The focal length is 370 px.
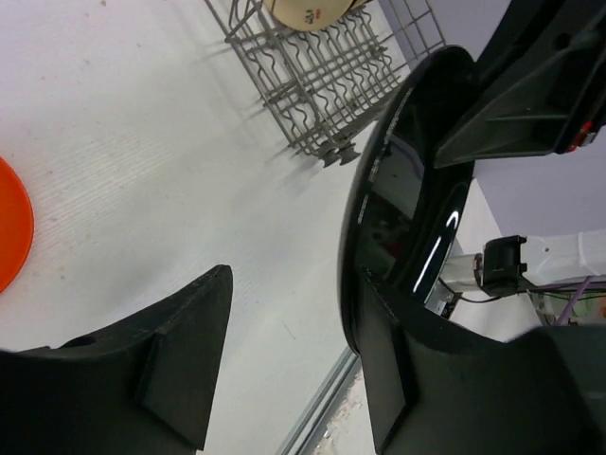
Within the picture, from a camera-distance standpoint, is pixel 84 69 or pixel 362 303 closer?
pixel 362 303

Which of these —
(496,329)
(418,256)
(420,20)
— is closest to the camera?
(418,256)

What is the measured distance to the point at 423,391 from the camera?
6.2 centimetres

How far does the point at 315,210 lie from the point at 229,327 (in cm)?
19.7

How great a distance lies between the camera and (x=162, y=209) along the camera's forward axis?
36.7 centimetres

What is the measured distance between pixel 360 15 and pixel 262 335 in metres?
0.566

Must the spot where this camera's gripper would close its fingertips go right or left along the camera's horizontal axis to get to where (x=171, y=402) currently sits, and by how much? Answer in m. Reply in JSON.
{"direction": "left", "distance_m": 0.025}

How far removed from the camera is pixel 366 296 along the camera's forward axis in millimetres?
117

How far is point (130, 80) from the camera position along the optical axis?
14.40 inches

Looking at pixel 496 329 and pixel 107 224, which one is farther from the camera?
pixel 496 329

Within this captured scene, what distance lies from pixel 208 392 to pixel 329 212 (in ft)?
1.384

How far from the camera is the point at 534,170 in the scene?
0.778 meters

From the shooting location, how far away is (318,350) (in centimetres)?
47.4

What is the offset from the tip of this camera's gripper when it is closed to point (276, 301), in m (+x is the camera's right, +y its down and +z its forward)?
(-0.028, 0.066, 0.294)

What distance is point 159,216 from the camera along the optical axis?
0.365m

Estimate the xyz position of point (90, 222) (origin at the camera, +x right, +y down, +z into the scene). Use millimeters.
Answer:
(-189, -9, 323)

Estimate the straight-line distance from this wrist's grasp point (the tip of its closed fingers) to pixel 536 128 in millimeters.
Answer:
173

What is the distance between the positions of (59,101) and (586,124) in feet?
1.293

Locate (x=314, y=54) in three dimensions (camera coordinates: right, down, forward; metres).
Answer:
(0.014, -0.267, 0.553)

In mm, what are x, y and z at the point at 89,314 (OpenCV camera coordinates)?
(-184, 69, 312)

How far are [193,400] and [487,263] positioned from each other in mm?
589

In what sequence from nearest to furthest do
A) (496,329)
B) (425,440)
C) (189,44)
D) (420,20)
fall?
1. (425,440)
2. (189,44)
3. (420,20)
4. (496,329)

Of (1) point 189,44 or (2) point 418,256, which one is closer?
(2) point 418,256

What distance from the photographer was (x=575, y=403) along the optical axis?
0.106 feet

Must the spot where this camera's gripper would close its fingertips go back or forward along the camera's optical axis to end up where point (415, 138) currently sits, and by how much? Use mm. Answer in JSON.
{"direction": "forward", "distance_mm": 40}

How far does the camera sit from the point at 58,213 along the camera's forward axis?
0.308 m

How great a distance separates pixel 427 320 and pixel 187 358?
0.200 ft
